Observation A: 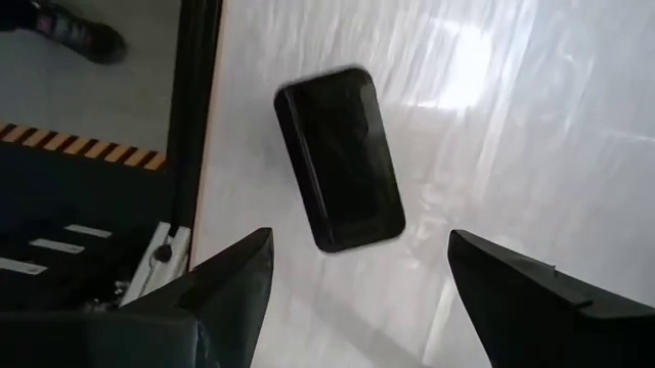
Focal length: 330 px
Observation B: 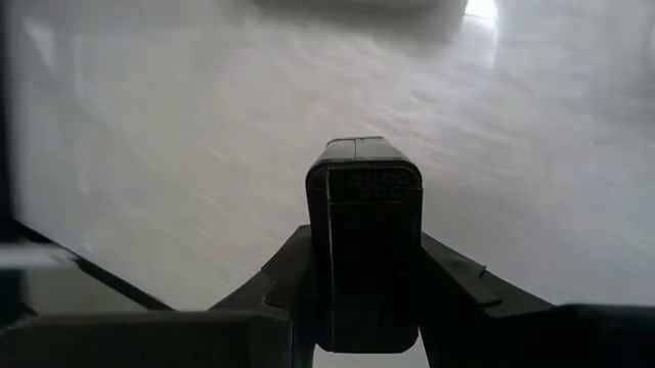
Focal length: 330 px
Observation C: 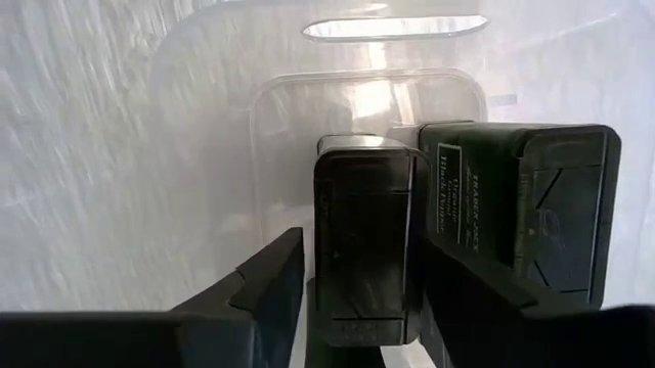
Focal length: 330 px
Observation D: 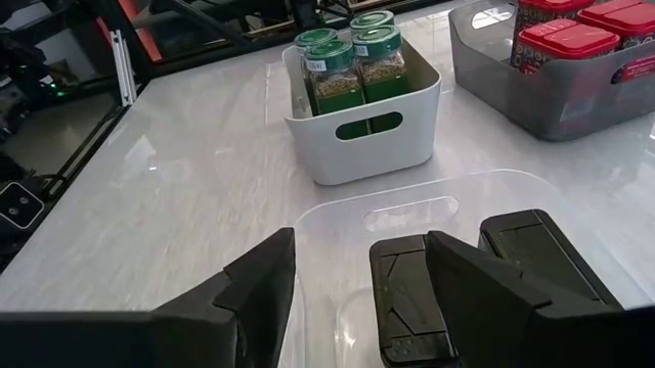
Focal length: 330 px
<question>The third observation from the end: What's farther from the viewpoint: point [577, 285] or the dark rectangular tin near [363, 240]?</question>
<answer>Point [577, 285] is further.</answer>
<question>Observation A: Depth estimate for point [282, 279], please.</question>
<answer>24.1 centimeters.</answer>
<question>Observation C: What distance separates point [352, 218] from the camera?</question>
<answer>Estimated at 8.9 centimeters.</answer>
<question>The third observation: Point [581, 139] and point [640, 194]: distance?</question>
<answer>I get 14.2 centimeters.</answer>
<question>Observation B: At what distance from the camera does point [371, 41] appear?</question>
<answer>About 23.3 centimeters.</answer>
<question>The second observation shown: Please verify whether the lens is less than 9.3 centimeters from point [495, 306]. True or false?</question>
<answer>True.</answer>
